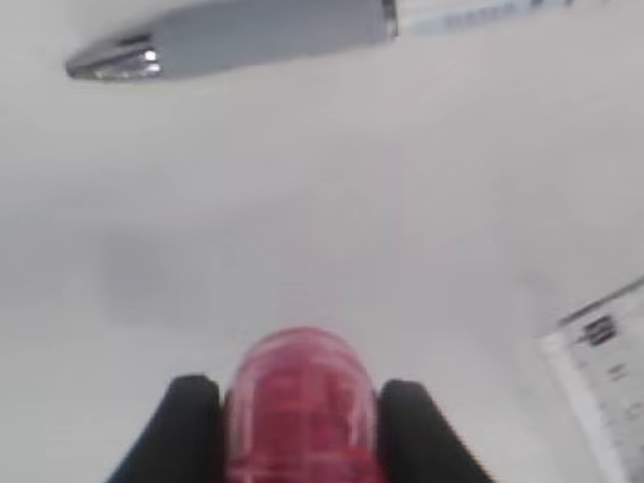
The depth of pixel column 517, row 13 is 0.150 meters.
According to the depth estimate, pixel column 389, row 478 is 0.102 meters from the camera.
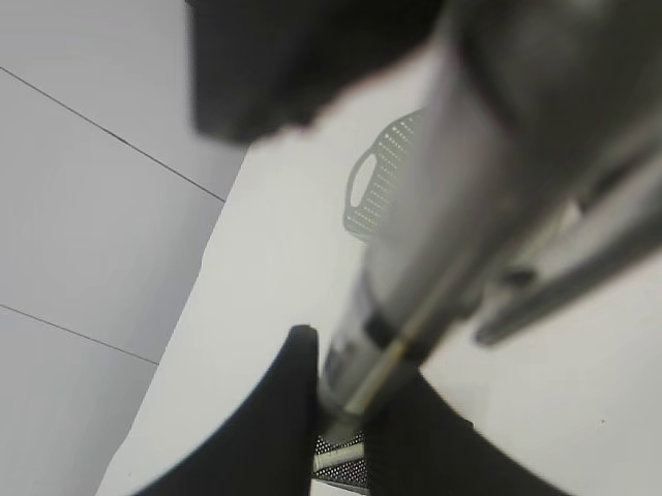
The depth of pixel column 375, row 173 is 0.567 meters.
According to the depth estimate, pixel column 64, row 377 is 0.861 meters from the camera.
